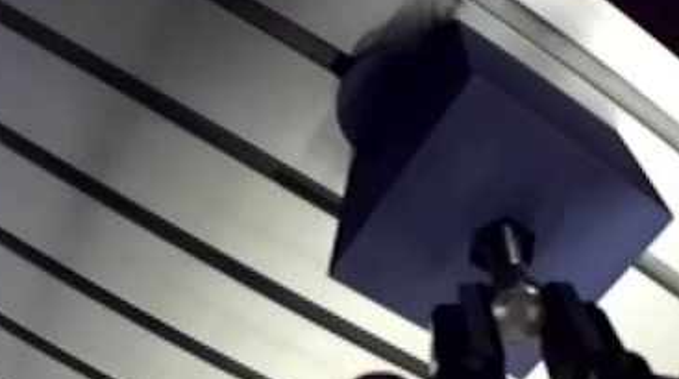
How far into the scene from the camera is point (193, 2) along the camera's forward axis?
25.0 cm

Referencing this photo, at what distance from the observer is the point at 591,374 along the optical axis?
131 mm

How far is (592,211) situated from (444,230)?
43 millimetres

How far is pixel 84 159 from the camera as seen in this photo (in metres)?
0.282

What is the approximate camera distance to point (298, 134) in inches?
10.55

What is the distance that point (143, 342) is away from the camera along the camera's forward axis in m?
0.322

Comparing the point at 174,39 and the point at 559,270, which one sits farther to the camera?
the point at 174,39

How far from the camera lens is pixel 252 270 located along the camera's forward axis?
305 mm

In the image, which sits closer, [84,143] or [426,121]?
[426,121]

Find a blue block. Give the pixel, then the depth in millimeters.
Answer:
(444, 165), 191 millimeters

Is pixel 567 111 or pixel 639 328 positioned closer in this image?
pixel 567 111

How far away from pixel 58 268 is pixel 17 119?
0.076 metres

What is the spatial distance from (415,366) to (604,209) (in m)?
0.150

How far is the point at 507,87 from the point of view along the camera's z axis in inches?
7.56

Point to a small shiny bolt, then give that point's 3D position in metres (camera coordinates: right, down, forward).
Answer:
(513, 298), at (0.042, 0.026, 0.168)

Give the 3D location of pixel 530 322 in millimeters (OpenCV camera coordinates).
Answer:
(46, 32, 167)

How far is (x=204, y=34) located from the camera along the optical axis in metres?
0.255

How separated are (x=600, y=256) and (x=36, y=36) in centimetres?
22.5

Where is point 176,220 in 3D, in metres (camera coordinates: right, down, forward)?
(-0.068, 0.013, 0.290)
